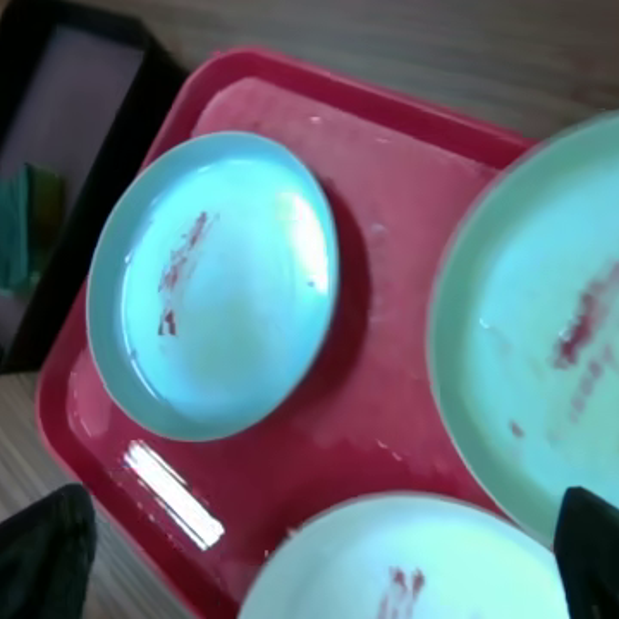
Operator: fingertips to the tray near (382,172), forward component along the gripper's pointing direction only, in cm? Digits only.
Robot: 24.0
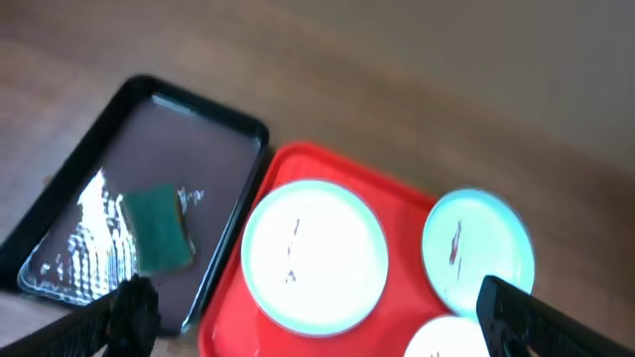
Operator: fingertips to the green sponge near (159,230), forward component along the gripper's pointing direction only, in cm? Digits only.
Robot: 21.2
